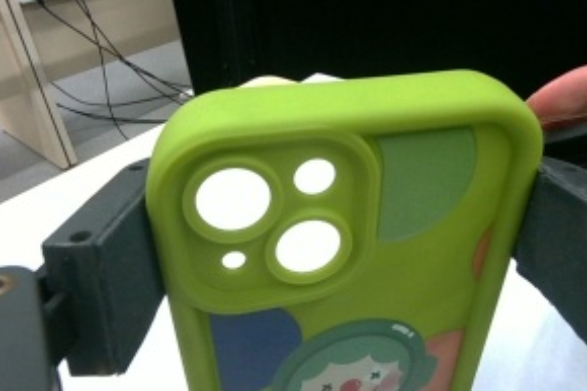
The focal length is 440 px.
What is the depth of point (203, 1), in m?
1.319
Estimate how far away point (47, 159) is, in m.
1.656
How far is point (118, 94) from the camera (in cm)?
208.4
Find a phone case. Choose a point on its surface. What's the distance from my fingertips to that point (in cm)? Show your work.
Where the fingertips would meet: pixel (350, 173), depth ≈ 11.2 cm
Phone case: pixel (337, 195), depth ≈ 8.3 cm
Forward = object depth - fingertip depth = 8.3 - 11.2 = -2.9 cm
Right of the fingertips ≈ -0.5 cm
Down from the fingertips ≈ 0.2 cm
Total distance = sqrt(forward^2 + right^2 + down^2) = sqrt((-2.9)^2 + (-0.5)^2 + 0.2^2) = 2.9 cm
